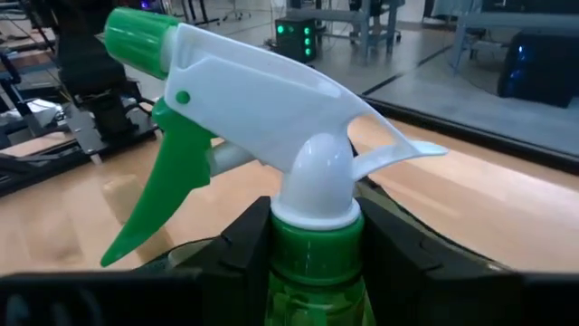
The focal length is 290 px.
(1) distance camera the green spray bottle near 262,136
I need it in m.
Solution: 0.09 metres
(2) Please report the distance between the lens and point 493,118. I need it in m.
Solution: 2.13 metres
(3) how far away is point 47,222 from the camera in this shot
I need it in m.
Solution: 0.37 metres
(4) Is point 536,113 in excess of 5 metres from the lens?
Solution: Nope
